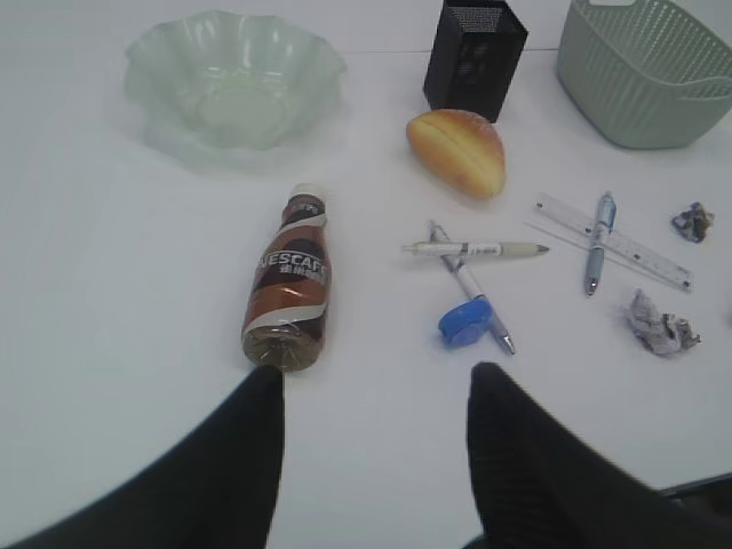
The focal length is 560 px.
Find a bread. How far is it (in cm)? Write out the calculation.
Location: (455, 143)
Edges: (418, 117), (505, 178)
Size in the image = √((505 - 418)² + (178 - 117)²) = 106 px
Real size ≈ 10.5 cm
Distance from the camera = focal length × real size / size in the image = 560 × 10.5 / 106 = 55.5 cm
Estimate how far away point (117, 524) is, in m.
0.065
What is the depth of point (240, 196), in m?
0.523
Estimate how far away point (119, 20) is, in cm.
69.4
